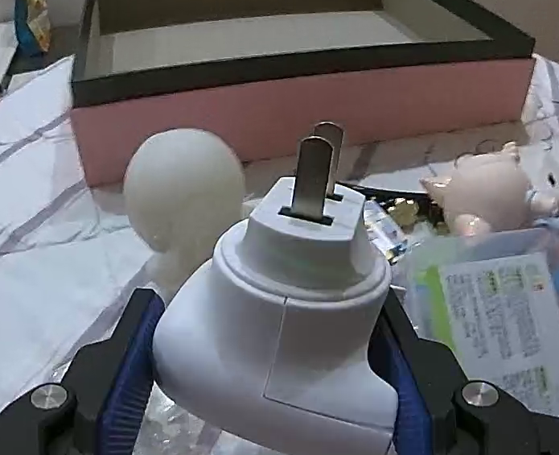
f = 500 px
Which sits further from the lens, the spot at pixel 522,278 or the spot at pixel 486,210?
The spot at pixel 486,210

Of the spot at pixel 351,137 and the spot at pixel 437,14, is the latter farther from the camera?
Yep

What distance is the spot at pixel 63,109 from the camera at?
303 mm

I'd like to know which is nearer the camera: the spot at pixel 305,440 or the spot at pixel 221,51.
The spot at pixel 305,440

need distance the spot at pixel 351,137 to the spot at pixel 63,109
189 mm

